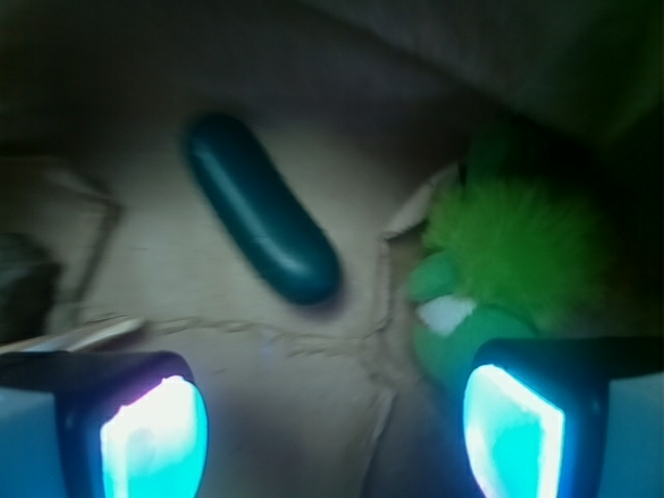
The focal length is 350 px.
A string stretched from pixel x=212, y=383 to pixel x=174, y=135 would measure 0.089m.
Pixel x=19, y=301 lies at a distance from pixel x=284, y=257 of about 0.084m.
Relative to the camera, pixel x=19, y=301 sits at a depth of 0.095m.
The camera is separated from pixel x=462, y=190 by 0.090m.
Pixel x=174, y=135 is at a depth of 0.124m.
